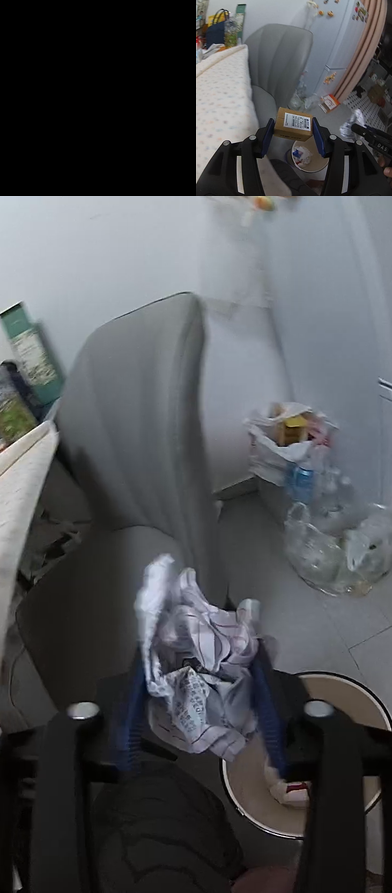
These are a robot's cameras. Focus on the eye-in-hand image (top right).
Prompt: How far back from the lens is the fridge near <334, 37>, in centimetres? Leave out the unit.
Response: 65.2

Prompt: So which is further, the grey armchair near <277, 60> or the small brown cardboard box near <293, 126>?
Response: grey armchair

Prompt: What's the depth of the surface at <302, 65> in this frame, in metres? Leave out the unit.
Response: 0.369

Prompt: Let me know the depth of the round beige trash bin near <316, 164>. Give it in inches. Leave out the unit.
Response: 19.1

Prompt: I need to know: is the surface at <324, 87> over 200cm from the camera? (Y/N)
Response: N

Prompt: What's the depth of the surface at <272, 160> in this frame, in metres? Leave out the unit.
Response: 0.335

